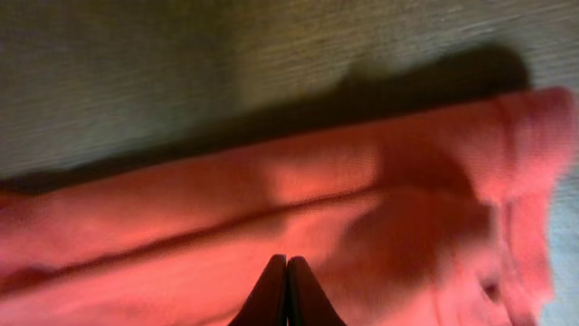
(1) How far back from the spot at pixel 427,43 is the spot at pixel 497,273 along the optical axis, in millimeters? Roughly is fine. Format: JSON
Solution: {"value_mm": 26}
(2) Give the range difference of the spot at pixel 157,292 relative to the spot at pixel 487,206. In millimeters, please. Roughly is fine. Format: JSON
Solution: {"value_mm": 29}
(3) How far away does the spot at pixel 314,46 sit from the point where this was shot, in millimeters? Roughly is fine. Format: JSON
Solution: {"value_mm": 92}
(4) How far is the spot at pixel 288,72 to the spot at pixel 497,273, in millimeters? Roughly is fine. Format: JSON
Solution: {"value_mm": 111}
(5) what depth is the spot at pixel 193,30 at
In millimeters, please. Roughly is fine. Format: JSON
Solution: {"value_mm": 94}
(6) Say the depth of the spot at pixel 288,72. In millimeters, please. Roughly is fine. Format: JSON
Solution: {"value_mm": 97}
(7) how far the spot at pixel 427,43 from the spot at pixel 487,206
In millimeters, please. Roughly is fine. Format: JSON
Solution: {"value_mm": 61}
